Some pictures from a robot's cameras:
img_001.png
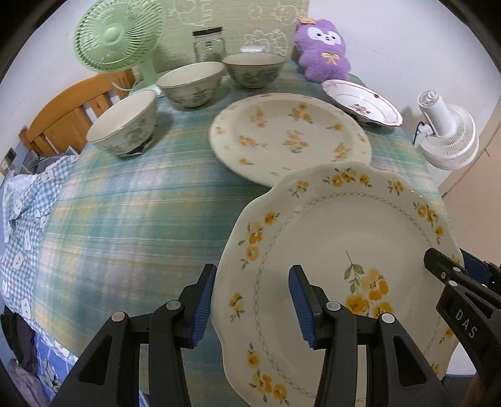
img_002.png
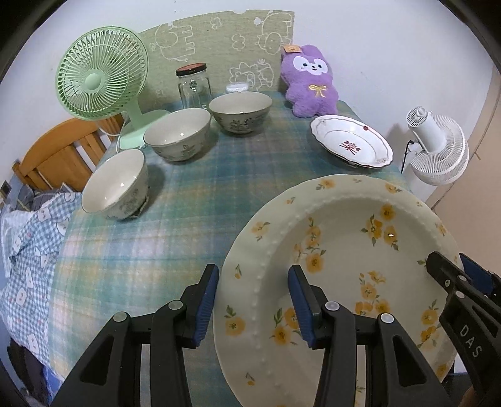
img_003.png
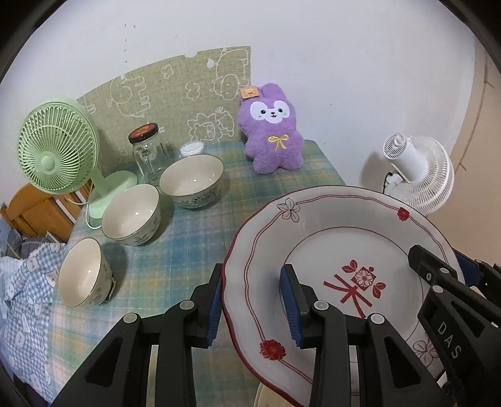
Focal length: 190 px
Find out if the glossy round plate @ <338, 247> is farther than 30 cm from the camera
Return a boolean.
False

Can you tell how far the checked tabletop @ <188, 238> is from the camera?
32.7 cm

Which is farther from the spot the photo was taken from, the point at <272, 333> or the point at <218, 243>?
The point at <218, 243>

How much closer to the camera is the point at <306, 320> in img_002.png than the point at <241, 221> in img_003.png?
27.3 cm

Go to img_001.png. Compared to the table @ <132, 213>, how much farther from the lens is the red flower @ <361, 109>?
9.3 cm

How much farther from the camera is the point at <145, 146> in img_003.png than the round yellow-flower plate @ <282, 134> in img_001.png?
9.2 cm

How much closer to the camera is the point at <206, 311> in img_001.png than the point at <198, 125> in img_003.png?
37.8 cm

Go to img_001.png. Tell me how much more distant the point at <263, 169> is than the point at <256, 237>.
5.7 cm

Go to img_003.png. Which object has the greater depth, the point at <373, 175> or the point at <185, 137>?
The point at <373, 175>

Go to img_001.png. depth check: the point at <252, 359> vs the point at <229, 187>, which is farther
The point at <229, 187>

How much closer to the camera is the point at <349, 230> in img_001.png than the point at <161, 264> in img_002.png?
8.5 cm

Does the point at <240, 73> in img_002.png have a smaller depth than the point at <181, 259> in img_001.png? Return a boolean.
False

